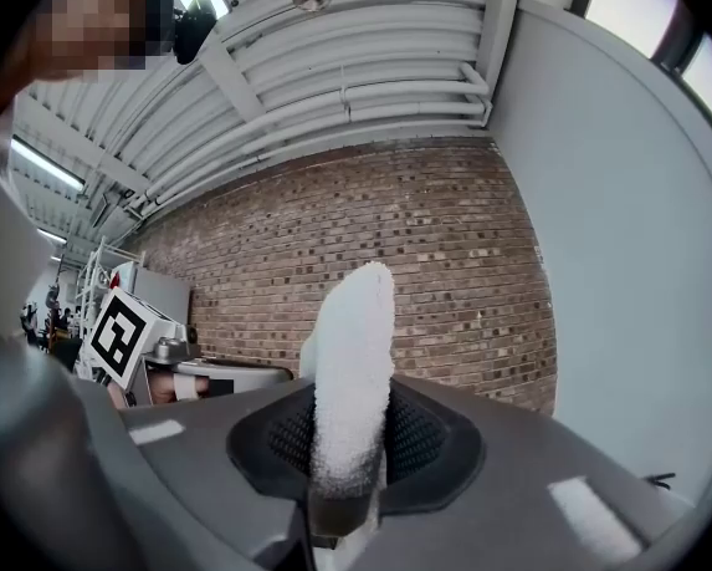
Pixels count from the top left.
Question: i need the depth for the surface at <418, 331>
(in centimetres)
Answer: 97.8 centimetres.

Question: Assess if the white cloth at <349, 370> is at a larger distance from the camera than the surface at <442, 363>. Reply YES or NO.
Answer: NO.

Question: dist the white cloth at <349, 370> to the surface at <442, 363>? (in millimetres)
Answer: 1043 millimetres.

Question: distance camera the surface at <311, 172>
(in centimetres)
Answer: 133.2 centimetres.

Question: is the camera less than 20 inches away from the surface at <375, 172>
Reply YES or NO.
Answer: NO.

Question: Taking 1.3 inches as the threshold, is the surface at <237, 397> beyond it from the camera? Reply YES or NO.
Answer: YES.

